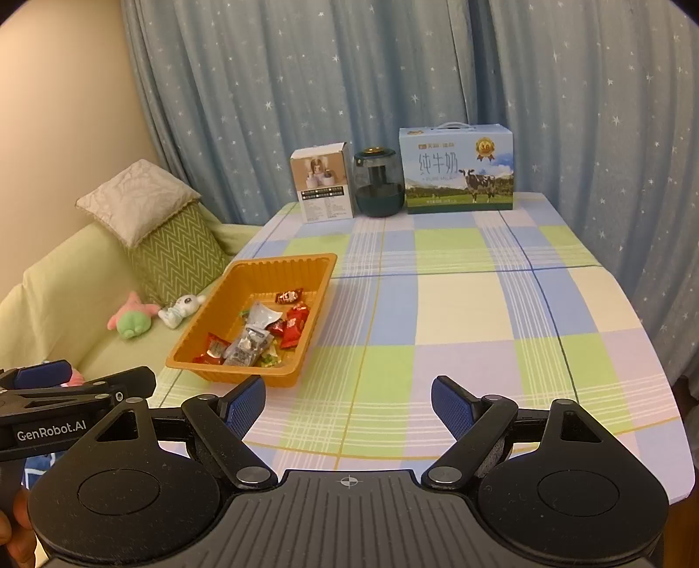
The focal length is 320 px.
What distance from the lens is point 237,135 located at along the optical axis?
124.7cm

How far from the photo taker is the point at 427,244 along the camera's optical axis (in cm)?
67.0

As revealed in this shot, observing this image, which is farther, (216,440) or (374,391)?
(374,391)

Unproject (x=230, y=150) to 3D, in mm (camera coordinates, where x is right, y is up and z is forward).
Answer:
(-533, 683, 1297)

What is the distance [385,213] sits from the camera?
796mm

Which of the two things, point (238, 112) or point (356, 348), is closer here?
point (356, 348)

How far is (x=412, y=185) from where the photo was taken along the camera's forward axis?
74.9cm

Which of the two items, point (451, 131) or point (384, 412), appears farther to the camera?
point (451, 131)

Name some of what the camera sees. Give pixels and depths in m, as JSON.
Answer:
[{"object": "checked tablecloth", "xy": [458, 306], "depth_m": 0.508}]

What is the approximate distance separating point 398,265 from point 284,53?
912 millimetres

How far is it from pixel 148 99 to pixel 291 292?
151.1 centimetres

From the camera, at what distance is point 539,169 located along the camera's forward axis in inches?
31.56

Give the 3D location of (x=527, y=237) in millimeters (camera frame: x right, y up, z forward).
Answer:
(387, 141, 625)

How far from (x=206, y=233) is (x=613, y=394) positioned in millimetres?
1500

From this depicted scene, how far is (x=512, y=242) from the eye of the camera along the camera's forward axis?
0.620 meters

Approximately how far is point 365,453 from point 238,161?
4.506 feet

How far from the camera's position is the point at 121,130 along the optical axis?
121.0cm

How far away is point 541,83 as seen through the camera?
0.634m
